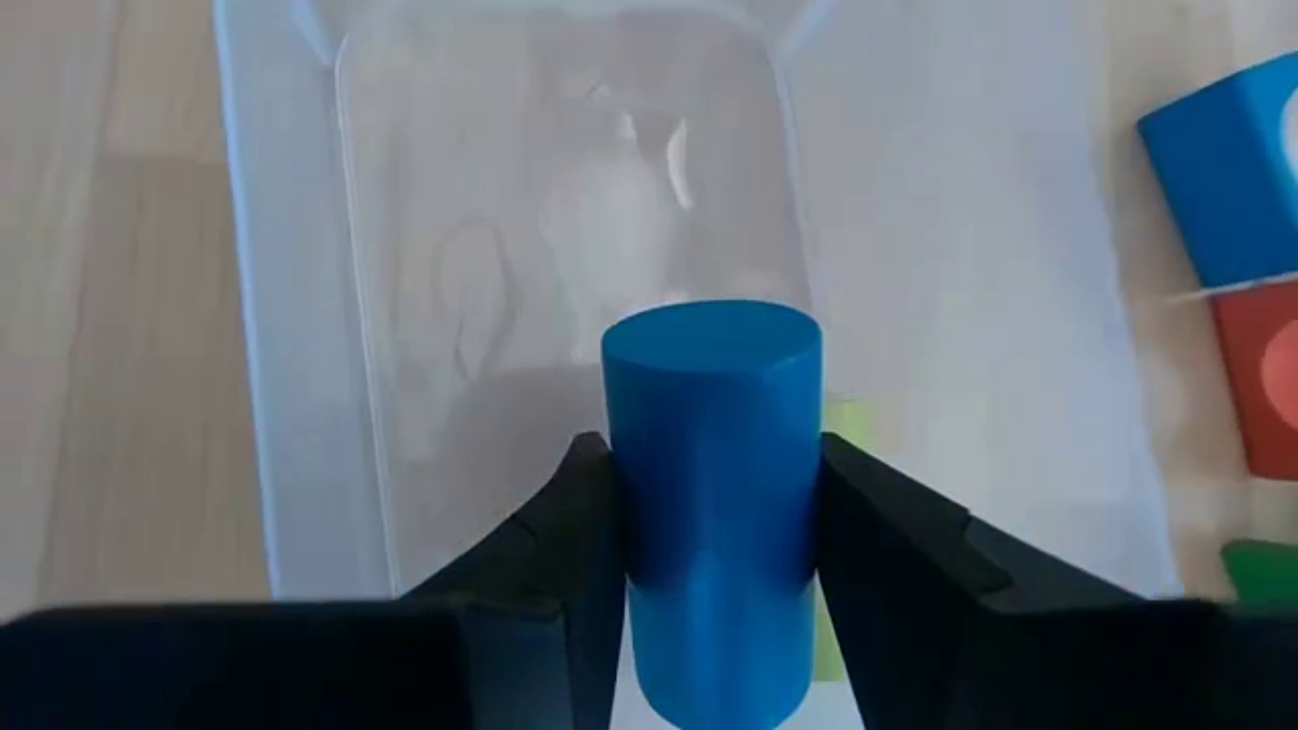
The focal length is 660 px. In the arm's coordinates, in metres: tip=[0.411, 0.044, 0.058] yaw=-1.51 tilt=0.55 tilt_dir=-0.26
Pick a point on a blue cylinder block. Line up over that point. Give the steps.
Blue cylinder block: pixel (708, 439)
Going straight down, the gripper lands at: (717, 478)
Gap right in the image ≈ -0.010 m
Gap up in the image ≈ 0.006 m
Image right, in the arm's axes = (cos(yaw), sin(yaw)) = (cos(-1.51), sin(-1.51)) = (0.061, -0.998)
Image up, in the arm's axes = (-sin(yaw), cos(yaw)) = (0.998, 0.061)
Move = gap right · image right + gap up · image up = -0.010 · (0.061, -0.998) + 0.006 · (0.998, 0.061) = (0.005, 0.010) m
New position = tip + move = (0.411, 0.044) + (0.005, 0.010) = (0.416, 0.054) m
Length of the move = √(0.005² + 0.010²) = 0.011 m
Lined up before moving (within 0.02 m)? 0.011 < 0.02, so yes
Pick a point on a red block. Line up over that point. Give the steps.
Red block: pixel (1266, 376)
Going straight down, the gripper lands at: (717, 478)
Gap right in the image ≈ 0.190 m
Gap up in the image ≈ 0.030 m
Image right, in the arm's axes = (cos(yaw), sin(yaw)) = (cos(-1.51), sin(-1.51)) = (0.061, -0.998)
Image up, in the arm's axes = (-sin(yaw), cos(yaw)) = (0.998, 0.061)
Move = gap right · image right + gap up · image up = 0.190 · (0.061, -0.998) + 0.030 · (0.998, 0.061) = (0.042, -0.188) m
New position = tip + move = (0.411, 0.044) + (0.042, -0.188) = (0.453, -0.144) m
Length of the move = √(0.042² + (-0.188)²) = 0.193 m
Lined up before moving (within 0.02 m)? 0.193 ≥ 0.02, so no
